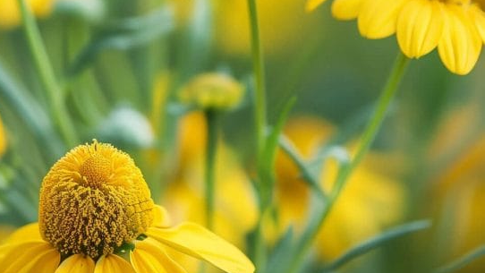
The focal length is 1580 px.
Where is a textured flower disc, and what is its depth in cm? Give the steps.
Position in the image: (94, 202)
Edge pixels: (49, 243), (135, 165)
Size in pixels = sqrt((135 - 49)^2 + (243 - 165)^2) = 116 px
True size: about 1.7 cm
Distance from the camera = focal length * true size / size in pixels = 1580 * 1.7 / 116 = 23.2 cm
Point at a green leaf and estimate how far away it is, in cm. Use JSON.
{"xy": [370, 246], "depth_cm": 25.6}
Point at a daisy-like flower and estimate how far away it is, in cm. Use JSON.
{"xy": [92, 267], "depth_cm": 22.7}
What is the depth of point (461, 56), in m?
0.245
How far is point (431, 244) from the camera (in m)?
0.396
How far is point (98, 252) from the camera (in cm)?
22.8
